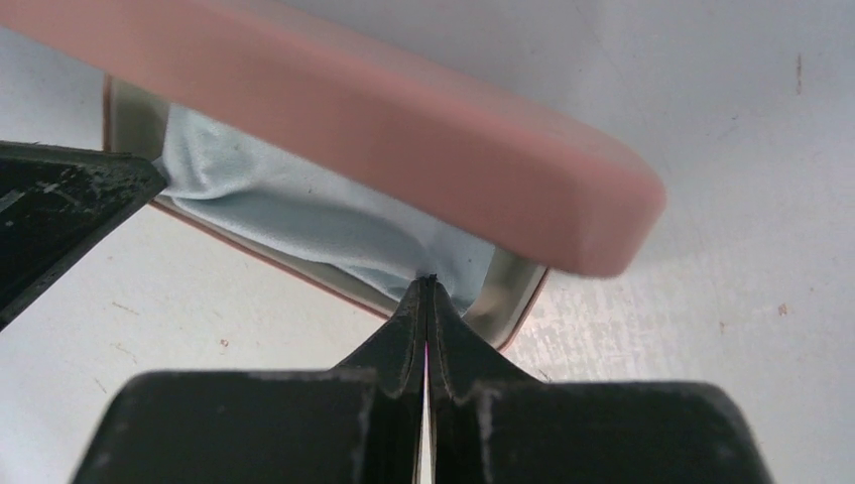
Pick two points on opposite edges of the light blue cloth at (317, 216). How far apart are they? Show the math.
Real size: about 12.0 cm
Edge pixels: (163, 149), (480, 288)
Size in the image = sqrt((480 - 163)^2 + (288 - 149)^2) = 346 px
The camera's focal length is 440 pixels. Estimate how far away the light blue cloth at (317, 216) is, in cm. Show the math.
Distance = focal length * real size / size in the image = 440 * 12.0 / 346 = 15.3 cm
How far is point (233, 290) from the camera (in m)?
0.188
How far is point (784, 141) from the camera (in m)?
0.114
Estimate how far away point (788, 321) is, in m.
0.130
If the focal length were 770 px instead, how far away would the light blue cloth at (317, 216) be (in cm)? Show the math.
Distance = focal length * real size / size in the image = 770 * 12.0 / 346 = 26.7 cm
